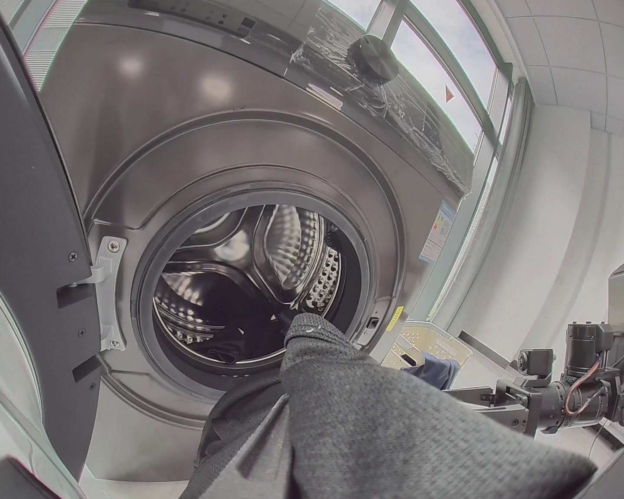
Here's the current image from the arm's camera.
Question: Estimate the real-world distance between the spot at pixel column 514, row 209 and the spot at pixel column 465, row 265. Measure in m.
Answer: Around 0.84 meters.

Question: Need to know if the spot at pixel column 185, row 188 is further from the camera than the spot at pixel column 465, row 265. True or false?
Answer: False.

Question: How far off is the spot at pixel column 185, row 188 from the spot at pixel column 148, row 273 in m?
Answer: Around 0.09 meters.

